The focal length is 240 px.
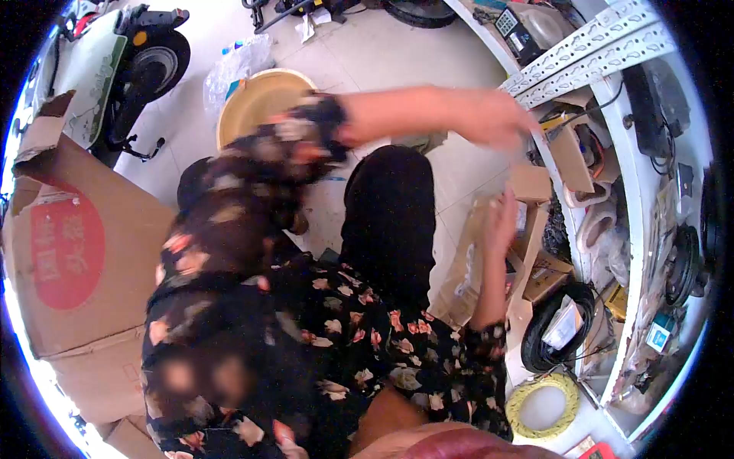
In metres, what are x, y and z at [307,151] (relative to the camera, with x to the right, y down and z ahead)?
(-0.048, -0.064, 0.204)

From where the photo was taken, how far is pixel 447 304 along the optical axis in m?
0.740

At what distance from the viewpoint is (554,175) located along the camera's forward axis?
1.722 feet

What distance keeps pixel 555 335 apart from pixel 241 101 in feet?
4.308

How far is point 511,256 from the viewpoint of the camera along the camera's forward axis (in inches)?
23.73

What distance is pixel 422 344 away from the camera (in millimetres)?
257

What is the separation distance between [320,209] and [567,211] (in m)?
0.840

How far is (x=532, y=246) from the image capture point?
57.9 cm

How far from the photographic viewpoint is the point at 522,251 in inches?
23.40

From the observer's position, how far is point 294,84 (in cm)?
64.6

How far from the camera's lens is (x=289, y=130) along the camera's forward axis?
0.194m

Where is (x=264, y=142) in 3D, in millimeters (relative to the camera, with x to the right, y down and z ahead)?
(-87, -73, 196)

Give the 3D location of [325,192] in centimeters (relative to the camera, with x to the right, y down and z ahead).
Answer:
(-11.8, -10.3, 80.4)

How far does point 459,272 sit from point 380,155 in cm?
56.1

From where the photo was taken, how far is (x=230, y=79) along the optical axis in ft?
1.864
